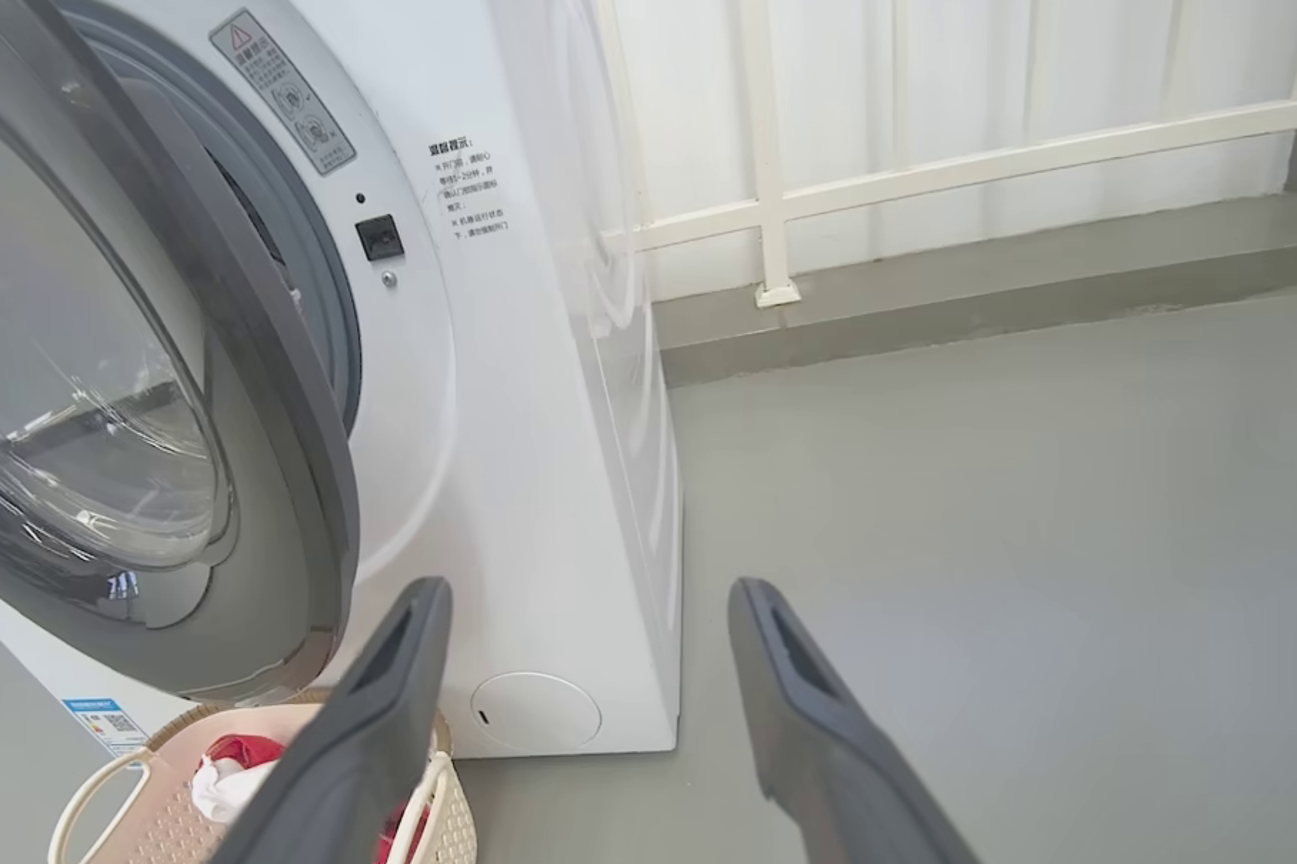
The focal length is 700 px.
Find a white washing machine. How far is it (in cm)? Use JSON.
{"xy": [542, 443], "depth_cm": 41.1}
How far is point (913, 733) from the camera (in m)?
0.539
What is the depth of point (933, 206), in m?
1.132
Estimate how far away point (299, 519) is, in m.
0.298
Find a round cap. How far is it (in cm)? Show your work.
Location: (534, 709)
Edge pixels: (475, 715), (599, 710)
Size in the image = √((599 - 475)² + (715 - 710)²) = 124 px
True size ≈ 10.3 cm
Depth = focal length × true size / size in the image = 700 × 10.3 / 124 = 58.1 cm
